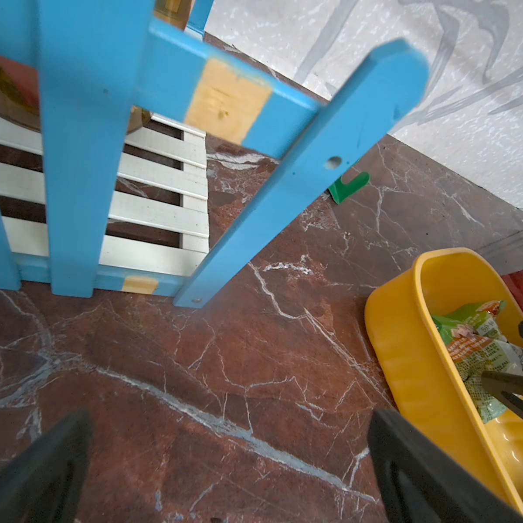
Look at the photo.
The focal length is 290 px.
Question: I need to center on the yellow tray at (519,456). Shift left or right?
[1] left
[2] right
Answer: 2

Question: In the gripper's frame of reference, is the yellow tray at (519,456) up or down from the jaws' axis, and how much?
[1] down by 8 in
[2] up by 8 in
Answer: 1

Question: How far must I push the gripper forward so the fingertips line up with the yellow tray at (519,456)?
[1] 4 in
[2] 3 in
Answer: 1

